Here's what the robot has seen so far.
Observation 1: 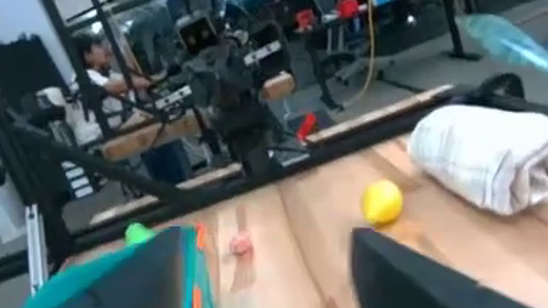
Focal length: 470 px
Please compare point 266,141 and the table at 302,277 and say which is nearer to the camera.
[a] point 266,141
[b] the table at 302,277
[b] the table at 302,277

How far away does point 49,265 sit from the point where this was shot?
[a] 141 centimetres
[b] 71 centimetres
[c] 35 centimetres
[b] 71 centimetres

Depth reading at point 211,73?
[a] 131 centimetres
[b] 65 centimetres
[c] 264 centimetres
[b] 65 centimetres

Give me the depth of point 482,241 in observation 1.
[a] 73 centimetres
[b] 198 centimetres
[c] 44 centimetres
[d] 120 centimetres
[c] 44 centimetres

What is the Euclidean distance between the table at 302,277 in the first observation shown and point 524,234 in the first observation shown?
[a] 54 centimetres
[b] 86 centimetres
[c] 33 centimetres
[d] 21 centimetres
[d] 21 centimetres

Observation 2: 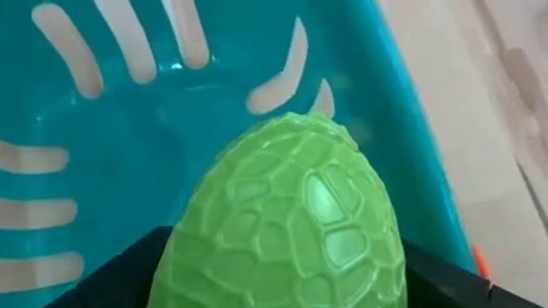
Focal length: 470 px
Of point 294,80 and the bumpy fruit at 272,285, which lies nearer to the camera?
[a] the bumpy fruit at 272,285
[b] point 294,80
[a] the bumpy fruit at 272,285

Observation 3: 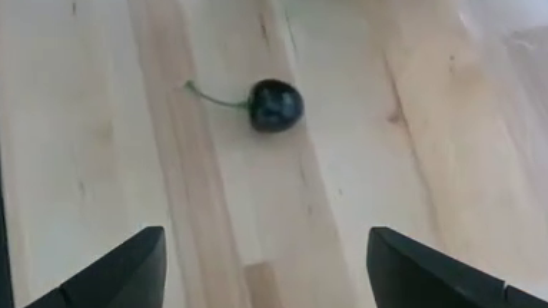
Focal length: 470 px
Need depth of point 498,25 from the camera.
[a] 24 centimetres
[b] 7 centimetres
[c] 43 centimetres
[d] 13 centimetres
[a] 24 centimetres

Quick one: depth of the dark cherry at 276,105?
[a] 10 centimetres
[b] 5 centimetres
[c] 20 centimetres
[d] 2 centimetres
[c] 20 centimetres

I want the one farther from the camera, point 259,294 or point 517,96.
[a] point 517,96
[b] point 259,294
[a] point 517,96

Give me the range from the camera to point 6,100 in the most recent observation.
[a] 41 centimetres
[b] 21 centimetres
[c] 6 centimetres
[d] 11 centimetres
[b] 21 centimetres

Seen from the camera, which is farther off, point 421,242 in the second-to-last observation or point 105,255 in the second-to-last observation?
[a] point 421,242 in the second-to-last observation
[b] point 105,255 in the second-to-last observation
[b] point 105,255 in the second-to-last observation

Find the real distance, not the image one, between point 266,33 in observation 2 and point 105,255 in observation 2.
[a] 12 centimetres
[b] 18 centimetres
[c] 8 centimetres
[a] 12 centimetres

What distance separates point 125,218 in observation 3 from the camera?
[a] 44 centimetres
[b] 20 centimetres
[b] 20 centimetres

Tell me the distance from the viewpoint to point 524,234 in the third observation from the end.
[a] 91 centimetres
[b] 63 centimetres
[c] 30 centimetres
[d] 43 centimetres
[d] 43 centimetres

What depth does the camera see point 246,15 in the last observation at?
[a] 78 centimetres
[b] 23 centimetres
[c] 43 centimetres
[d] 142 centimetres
[b] 23 centimetres

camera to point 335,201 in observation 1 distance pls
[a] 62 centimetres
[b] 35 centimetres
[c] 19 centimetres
[a] 62 centimetres

